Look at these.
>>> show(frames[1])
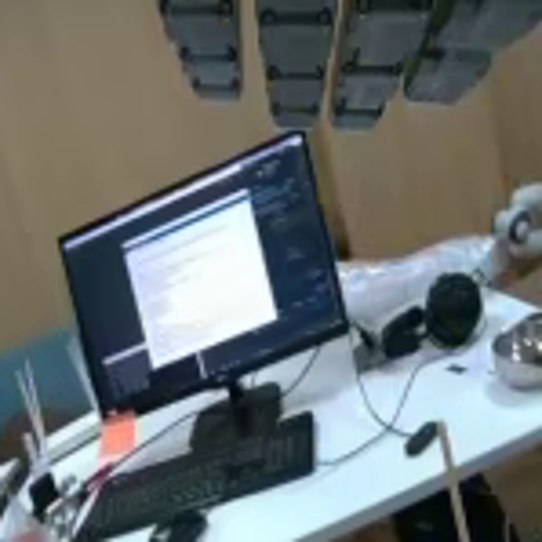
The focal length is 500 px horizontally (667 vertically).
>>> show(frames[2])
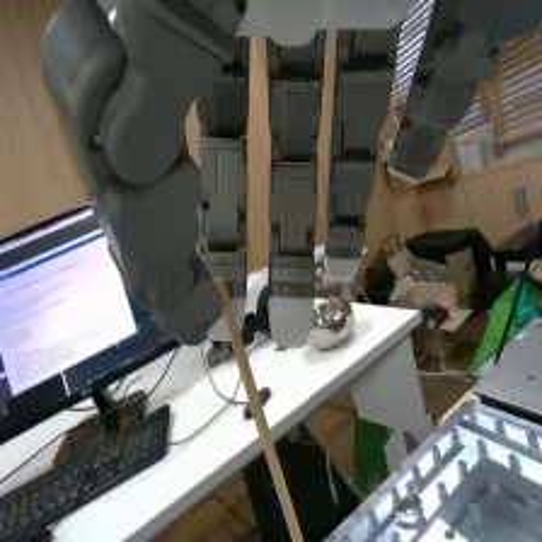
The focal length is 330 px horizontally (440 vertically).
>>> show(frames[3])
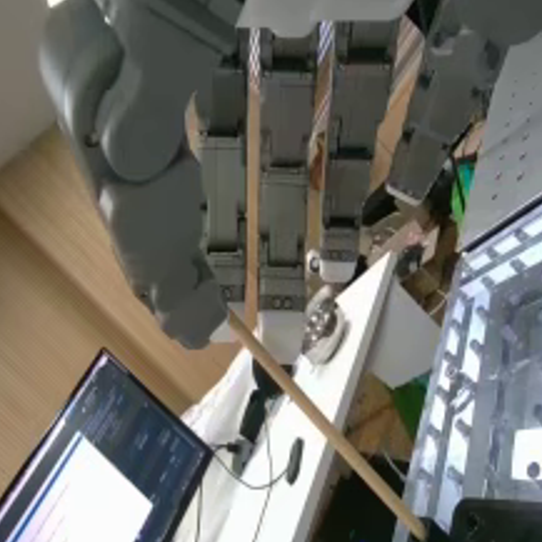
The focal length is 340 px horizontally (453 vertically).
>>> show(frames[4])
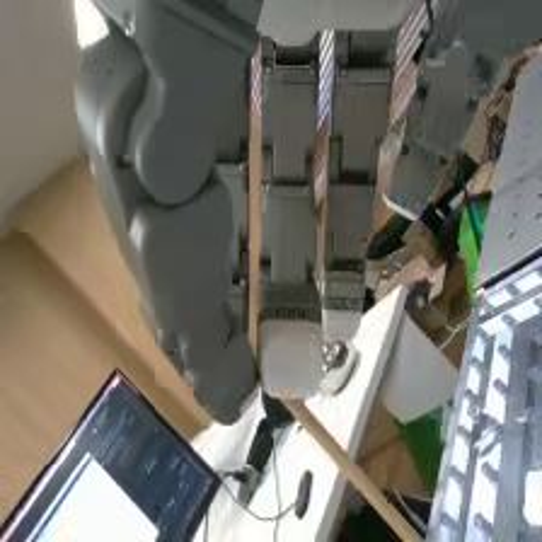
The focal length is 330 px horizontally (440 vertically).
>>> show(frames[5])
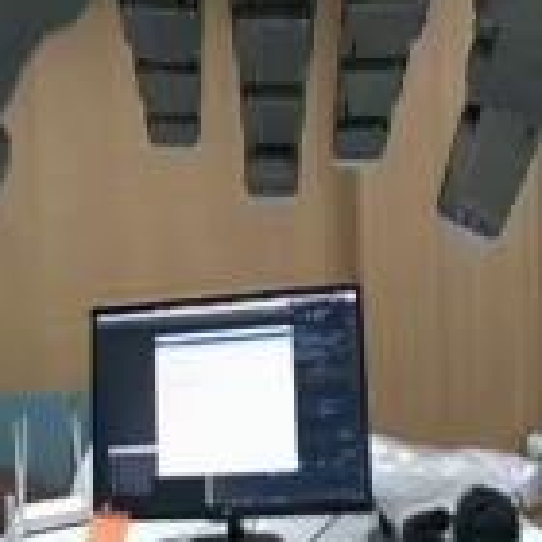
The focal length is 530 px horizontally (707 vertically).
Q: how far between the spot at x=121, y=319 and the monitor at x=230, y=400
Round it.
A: 26 centimeters
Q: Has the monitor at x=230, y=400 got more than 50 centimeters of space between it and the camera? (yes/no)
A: yes
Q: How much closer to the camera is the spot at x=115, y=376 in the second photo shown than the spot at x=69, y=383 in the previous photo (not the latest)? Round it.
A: 145 centimeters
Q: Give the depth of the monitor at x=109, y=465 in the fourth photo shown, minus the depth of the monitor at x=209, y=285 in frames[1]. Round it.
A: -30 centimeters
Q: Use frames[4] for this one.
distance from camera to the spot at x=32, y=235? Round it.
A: 243 centimeters
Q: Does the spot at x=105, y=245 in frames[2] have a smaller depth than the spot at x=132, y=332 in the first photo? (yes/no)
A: yes
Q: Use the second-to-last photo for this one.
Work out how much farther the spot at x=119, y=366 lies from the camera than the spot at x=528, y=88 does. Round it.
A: 187 centimeters
